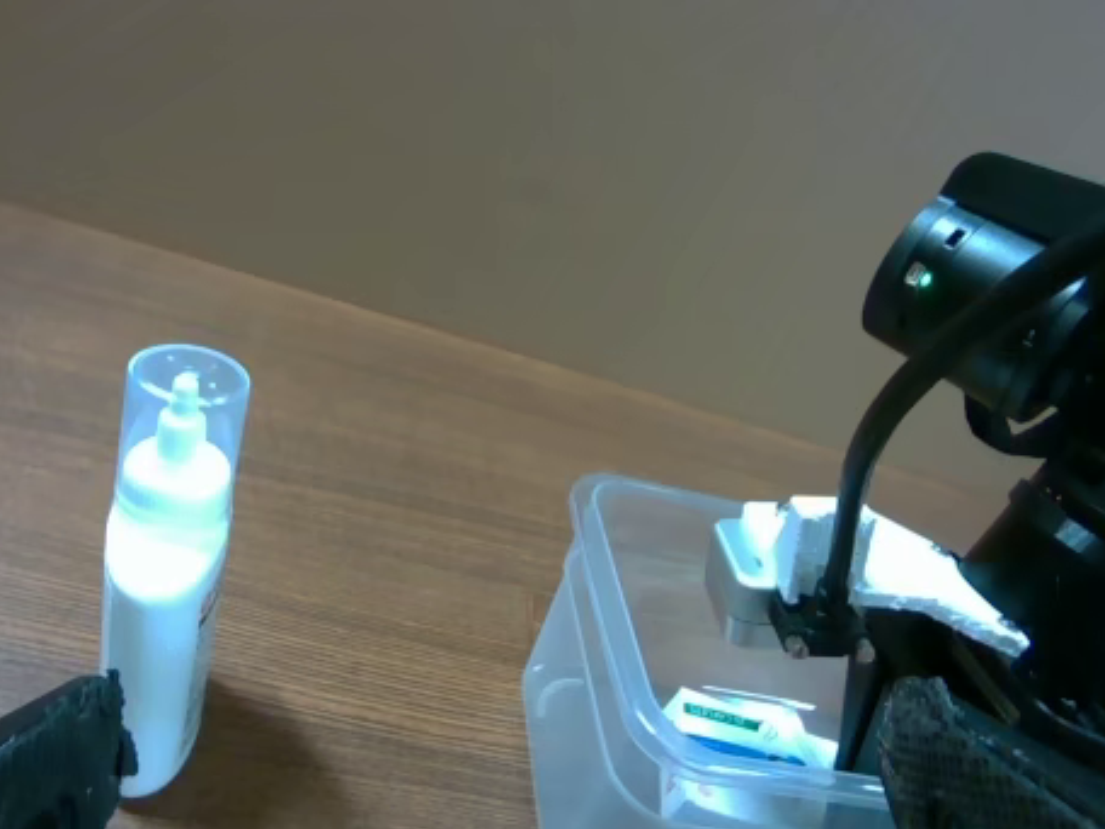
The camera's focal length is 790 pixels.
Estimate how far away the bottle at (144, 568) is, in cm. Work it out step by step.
Real size ≈ 2.8 cm
Edge pixels: (104, 563), (219, 579)
Apparent size = sqrt((219 - 104)^2 + (579 - 563)^2) = 116 px
Depth = focal length * real size / apparent size = 790 * 2.8 / 116 = 19.1 cm
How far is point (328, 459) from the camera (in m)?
0.422
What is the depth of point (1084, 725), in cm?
21.3
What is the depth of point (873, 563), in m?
0.230
